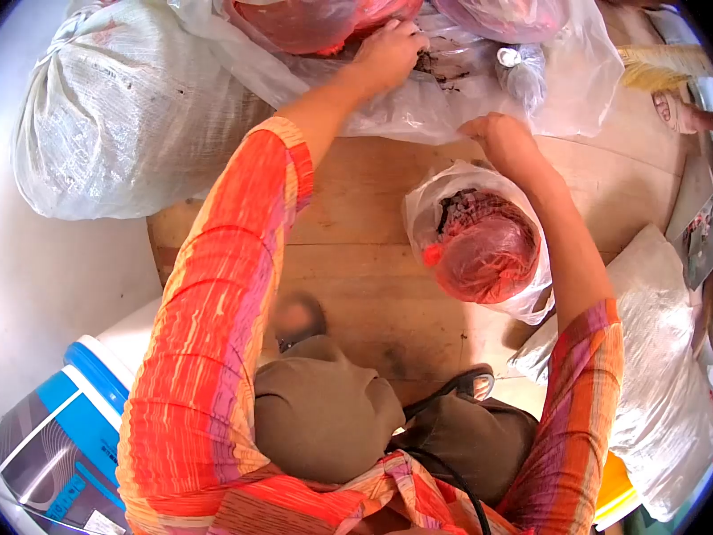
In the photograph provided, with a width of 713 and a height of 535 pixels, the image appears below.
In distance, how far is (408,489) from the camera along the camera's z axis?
16.4 cm

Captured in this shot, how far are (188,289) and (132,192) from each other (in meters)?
0.16

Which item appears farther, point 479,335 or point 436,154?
point 479,335

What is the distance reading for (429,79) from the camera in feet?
1.14

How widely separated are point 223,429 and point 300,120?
0.928ft

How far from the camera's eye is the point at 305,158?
0.707 ft

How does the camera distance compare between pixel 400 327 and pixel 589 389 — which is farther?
pixel 400 327

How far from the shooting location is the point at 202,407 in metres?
0.12

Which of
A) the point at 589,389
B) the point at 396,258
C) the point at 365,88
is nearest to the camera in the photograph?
the point at 589,389

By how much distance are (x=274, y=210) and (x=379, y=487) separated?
0.24 metres

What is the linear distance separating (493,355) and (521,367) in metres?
0.08

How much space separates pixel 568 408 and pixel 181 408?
0.29 m

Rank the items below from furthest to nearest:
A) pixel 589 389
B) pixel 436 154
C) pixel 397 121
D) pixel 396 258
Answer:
pixel 396 258 → pixel 436 154 → pixel 397 121 → pixel 589 389

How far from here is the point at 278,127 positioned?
198 millimetres

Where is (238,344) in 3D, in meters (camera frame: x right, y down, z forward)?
(-0.072, 0.047, 0.152)

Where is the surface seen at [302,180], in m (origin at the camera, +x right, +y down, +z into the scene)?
(-0.045, -0.074, 0.222)

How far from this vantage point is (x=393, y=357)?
1.866ft

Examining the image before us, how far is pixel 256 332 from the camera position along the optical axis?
0.17m

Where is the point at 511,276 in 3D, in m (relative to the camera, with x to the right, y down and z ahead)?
(0.181, 0.011, 0.282)

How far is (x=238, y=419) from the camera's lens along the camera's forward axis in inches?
5.42

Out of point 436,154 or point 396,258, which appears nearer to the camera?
point 436,154

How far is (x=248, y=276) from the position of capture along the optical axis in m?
0.17

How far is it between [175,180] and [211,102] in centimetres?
10.0
